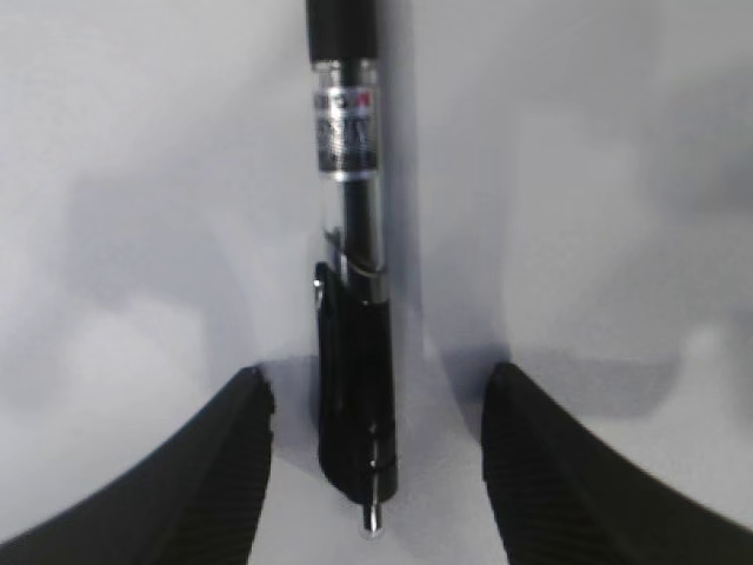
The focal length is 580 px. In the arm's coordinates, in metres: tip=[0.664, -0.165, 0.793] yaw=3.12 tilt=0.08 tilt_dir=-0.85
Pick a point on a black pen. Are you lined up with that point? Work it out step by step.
Black pen: at (357, 405)
Where the gripper would land: (373, 381)
Offset right in the image ≈ -0.003 m
Offset up in the image ≈ 0.002 m
Image right, in the arm's axes = (cos(yaw), sin(yaw)) = (cos(3.12), sin(3.12)) = (-1.000, 0.022)
Image up, in the arm's axes = (-sin(yaw), cos(yaw)) = (-0.022, -1.000)
Move = offset right × image right + offset up × image up = -0.003 × (-1.000, 0.022) + 0.002 × (-0.022, -1.000) = (0.003, -0.002) m
New position = tip + move = (0.664, -0.165) + (0.003, -0.002) = (0.667, -0.167) m
Length of the move = √(0.003² + (-0.002)²) = 0.004 m
Lined up (within 0.02 m)? 0.004 < 0.02, so yes
